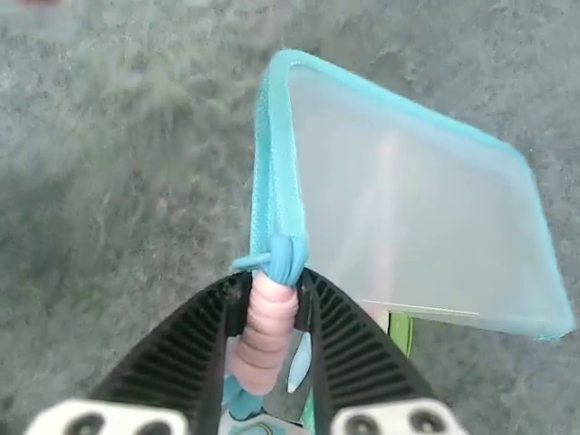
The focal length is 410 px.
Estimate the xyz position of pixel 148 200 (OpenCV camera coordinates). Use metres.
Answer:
(-0.093, -0.011, 0.252)

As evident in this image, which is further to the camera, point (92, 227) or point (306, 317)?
point (92, 227)

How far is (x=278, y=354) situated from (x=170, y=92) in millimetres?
193

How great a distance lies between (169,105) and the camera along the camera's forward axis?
0.26 meters

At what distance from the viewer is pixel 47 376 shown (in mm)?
236

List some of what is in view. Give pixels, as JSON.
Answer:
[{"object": "pouch", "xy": [408, 200]}, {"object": "blue cord knot", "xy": [283, 256]}]

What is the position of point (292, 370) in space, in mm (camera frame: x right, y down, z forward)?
(-4, 94, 253)

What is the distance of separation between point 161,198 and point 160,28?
0.362 feet

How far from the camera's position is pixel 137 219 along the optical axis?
9.86 inches

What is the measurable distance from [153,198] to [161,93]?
0.221ft

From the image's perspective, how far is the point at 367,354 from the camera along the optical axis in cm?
9.5

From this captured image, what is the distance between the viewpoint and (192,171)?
0.847 feet

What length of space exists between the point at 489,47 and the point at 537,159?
9.3 cm

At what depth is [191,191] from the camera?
0.26 metres

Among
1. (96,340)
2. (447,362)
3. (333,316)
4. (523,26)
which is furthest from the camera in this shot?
(523,26)

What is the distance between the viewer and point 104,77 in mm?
254

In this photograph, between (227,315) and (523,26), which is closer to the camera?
(227,315)

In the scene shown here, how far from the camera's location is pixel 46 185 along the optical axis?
0.800 ft
